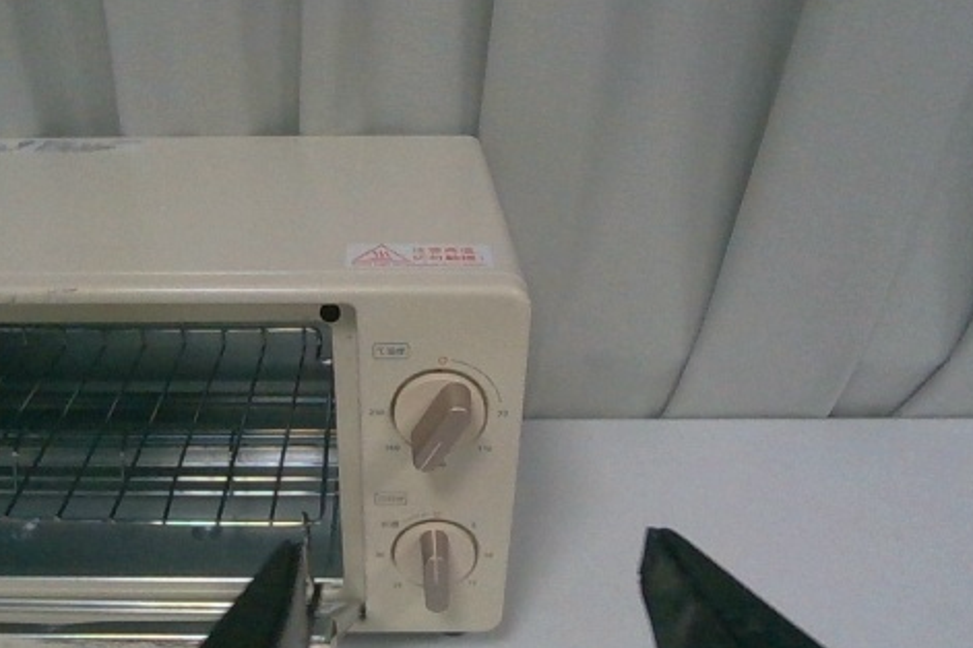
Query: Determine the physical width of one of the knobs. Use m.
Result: 0.034
